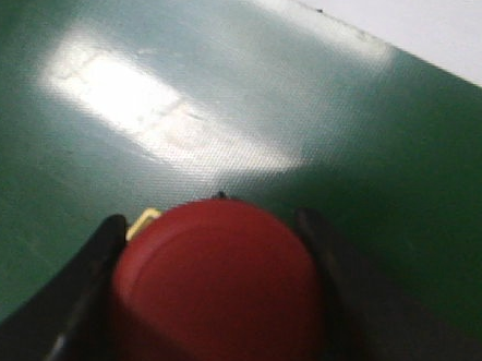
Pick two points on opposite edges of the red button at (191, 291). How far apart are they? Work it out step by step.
Real size ~ 3.3 cm
Endpoints: (112, 291), (320, 291)
Size in the image = 320 - 112 = 208 px
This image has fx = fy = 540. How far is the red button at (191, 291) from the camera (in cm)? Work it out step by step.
Depth = focal length * real size / size in the image = 540 * 3.3 / 208 = 8.6 cm
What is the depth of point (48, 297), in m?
0.083
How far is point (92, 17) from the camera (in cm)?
18.3
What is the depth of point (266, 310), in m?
0.083
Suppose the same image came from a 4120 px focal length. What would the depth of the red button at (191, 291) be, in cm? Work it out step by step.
Depth = focal length * real size / size in the image = 4120 * 3.3 / 208 = 65.4 cm
